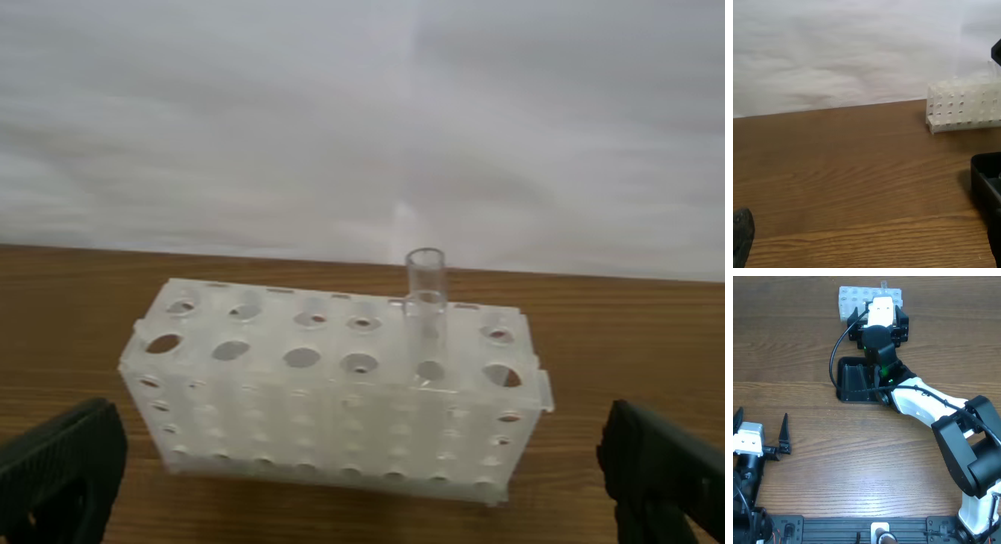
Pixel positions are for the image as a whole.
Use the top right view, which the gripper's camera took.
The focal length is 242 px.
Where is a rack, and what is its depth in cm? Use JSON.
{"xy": [975, 108], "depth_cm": 46.6}
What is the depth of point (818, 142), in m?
0.493
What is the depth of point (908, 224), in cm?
30.3
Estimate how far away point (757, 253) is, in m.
0.281
